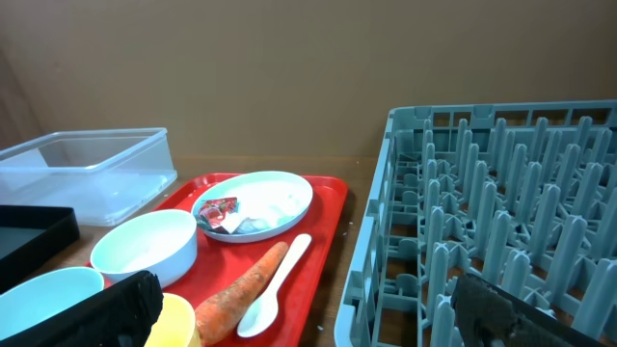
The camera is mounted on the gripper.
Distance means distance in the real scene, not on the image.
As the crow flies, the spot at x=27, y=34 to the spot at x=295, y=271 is 84.3 cm.
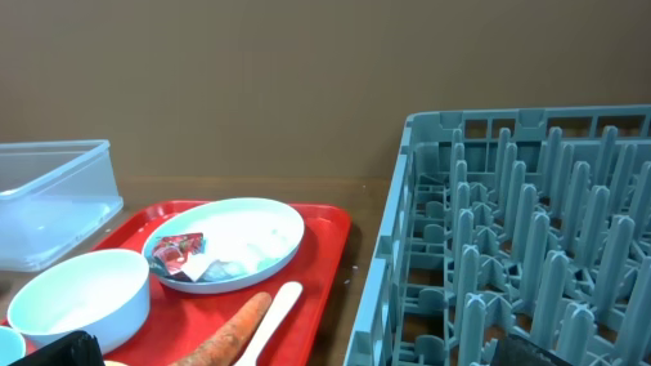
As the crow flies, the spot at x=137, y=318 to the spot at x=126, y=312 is 1.8 cm.
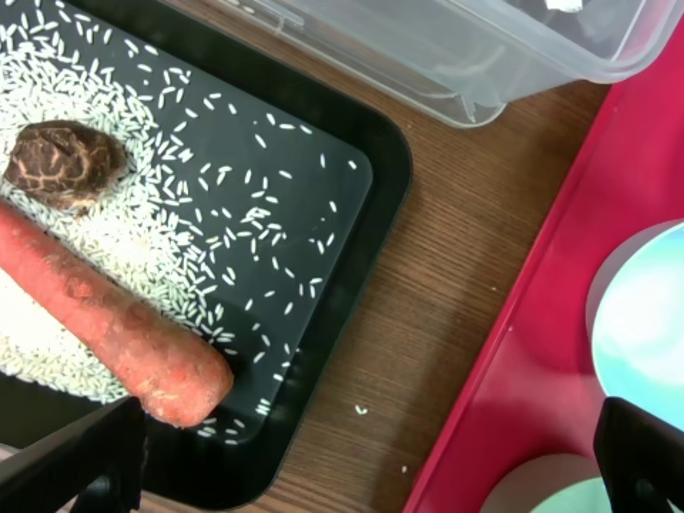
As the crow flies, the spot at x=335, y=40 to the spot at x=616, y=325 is 21.5 cm.
